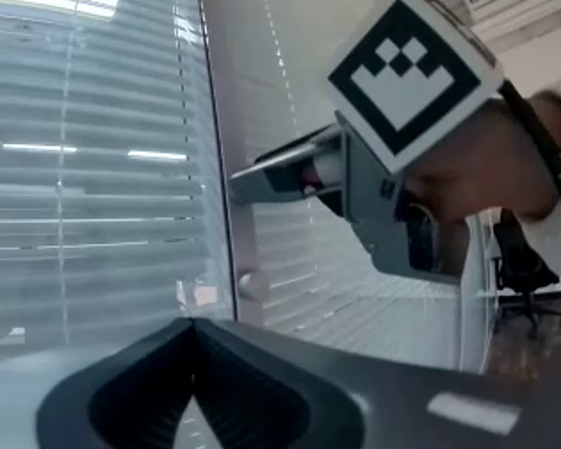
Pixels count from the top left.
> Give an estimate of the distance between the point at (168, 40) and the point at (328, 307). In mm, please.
388 mm.
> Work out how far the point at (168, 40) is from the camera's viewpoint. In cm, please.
23.0 cm.
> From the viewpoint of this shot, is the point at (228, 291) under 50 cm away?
Yes.
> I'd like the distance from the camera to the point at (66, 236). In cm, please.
15.3 cm.
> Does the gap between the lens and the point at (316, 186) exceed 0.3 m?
No.
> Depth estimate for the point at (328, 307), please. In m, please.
0.379 m.
